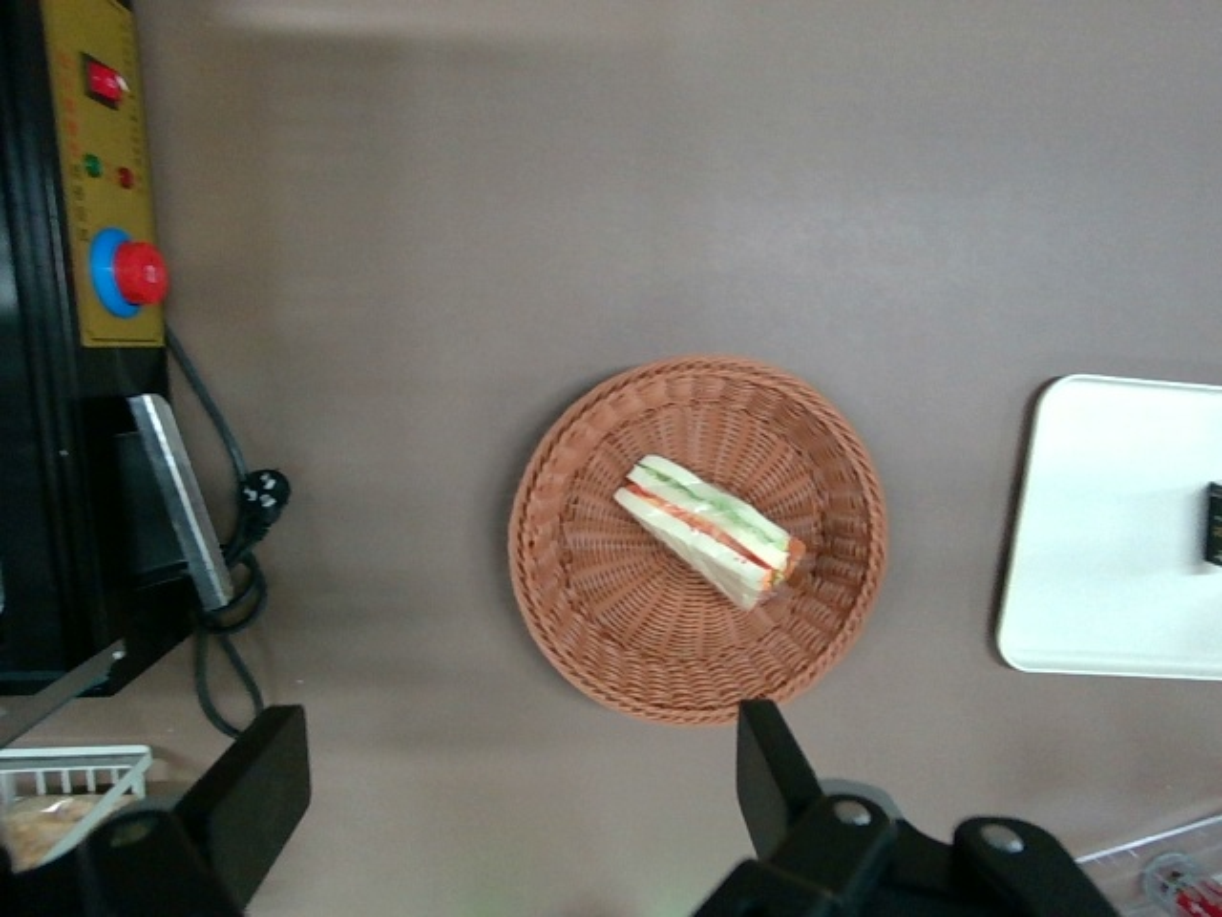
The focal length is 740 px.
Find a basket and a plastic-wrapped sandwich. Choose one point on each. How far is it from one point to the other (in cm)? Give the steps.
Basket: at (621, 616), depth ~ 62.0 cm
Plastic-wrapped sandwich: at (718, 533), depth ~ 52.4 cm
Gap across the image ~ 10.3 cm
Depth gap = 62.0 - 52.4 = 9.6 cm
Straight-line distance = sqrt(gap across the image**2 + depth gap**2) = sqrt(10.3**2 + 9.6**2) = 14.1 cm
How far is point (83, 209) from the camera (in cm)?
46.0
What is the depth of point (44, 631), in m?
0.453
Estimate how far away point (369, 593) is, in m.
0.615
